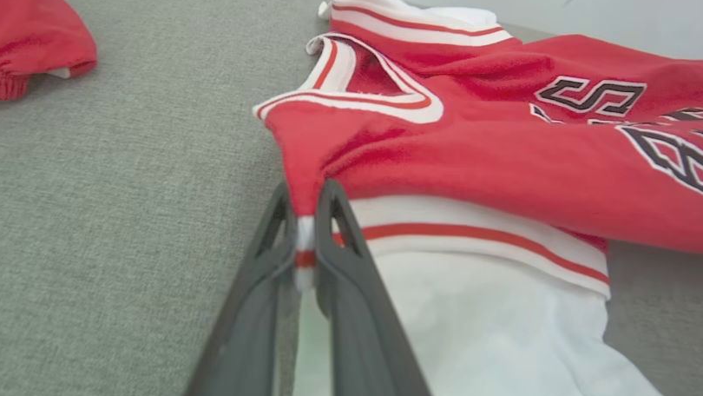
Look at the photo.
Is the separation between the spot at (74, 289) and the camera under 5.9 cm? no
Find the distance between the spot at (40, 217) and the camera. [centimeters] 14.9 cm
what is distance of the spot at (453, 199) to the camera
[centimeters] 15.9 cm
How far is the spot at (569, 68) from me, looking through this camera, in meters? 0.243 m
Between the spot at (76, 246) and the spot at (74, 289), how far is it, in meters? 0.017 m
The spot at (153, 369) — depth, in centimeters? 13.2 cm
